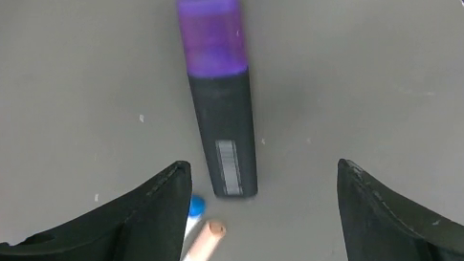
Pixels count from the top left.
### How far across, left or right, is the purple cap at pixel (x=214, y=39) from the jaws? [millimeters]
20mm to the left, more or less.

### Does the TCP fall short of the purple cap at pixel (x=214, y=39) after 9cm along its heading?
No.

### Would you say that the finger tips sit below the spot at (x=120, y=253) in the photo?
No.

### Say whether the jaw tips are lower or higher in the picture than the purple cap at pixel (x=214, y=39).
The jaw tips are lower in the picture.

